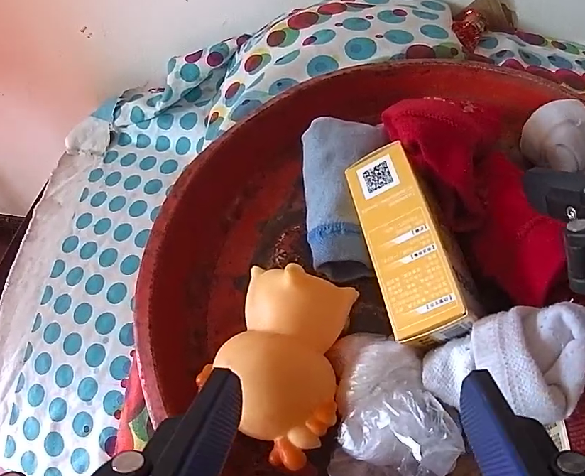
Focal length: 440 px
farther of point (x=321, y=428) and point (x=106, y=310): Point (x=106, y=310)
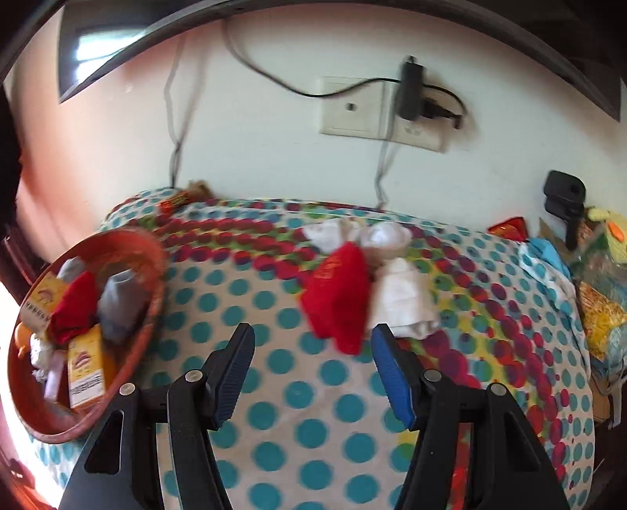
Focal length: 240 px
farther of point (x=427, y=254) and point (x=399, y=219): Point (x=399, y=219)
